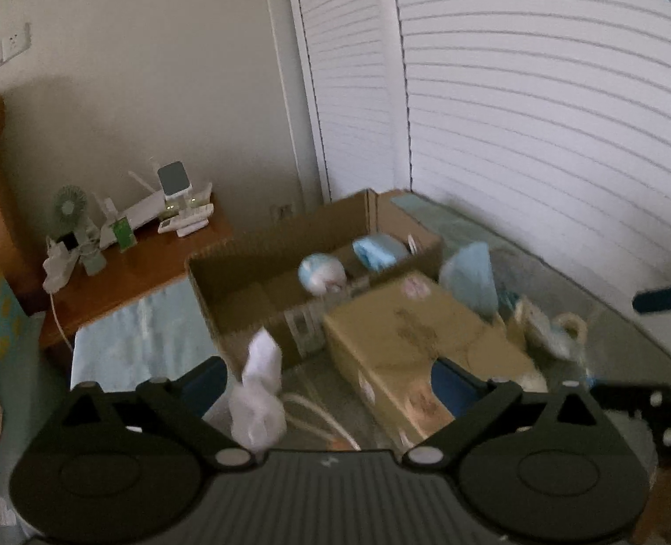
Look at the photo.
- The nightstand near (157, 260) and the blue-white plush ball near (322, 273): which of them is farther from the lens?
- Ranking the nightstand near (157, 260) and the blue-white plush ball near (322, 273) by depth, the farther comes out as the nightstand.
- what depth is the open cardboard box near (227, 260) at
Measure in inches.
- The open cardboard box near (227, 260) has a depth from the camera of 13.5 inches.
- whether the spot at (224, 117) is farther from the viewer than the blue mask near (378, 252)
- Yes
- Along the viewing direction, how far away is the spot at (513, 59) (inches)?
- Seen from the camera, the spot at (513, 59) lies at a depth of 10.8 inches.
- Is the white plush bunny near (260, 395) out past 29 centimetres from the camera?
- No
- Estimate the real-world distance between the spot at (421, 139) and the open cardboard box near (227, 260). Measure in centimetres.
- The 3D distance between the spot at (421, 139) and the open cardboard box near (227, 260) comes to 35.8 centimetres.
